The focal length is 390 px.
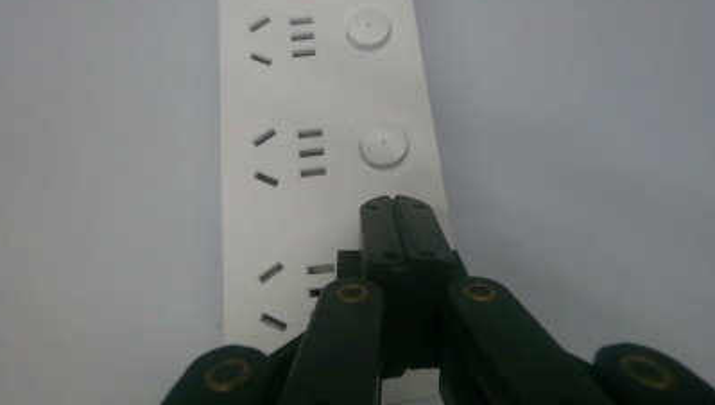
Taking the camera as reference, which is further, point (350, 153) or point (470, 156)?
point (470, 156)

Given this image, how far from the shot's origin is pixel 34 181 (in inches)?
5.85

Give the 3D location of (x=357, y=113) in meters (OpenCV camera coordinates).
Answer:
(0.000, -0.028, 0.122)

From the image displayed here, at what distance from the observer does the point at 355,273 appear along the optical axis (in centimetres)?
8.4

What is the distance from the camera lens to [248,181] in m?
0.116

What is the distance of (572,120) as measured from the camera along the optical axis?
156 millimetres

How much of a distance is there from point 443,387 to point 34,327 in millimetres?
144

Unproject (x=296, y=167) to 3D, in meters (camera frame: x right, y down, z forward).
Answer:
(-0.018, -0.011, 0.117)

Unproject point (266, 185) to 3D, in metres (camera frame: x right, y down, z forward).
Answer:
(-0.027, -0.005, 0.116)

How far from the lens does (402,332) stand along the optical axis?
0.075 meters

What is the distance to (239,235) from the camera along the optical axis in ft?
0.369

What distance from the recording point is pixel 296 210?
114 mm

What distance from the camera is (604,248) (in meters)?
0.143

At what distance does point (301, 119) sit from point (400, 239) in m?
0.059

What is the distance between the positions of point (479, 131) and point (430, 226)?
85 millimetres

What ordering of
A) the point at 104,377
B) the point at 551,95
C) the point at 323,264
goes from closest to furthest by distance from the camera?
the point at 323,264 → the point at 104,377 → the point at 551,95

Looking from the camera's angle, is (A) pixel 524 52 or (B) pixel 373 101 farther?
(A) pixel 524 52

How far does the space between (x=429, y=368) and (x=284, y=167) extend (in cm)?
6.9

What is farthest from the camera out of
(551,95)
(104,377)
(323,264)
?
(551,95)

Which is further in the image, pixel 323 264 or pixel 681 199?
pixel 681 199

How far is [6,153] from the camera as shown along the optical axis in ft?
0.497

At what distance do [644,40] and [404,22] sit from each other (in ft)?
0.364

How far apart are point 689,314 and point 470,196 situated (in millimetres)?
85
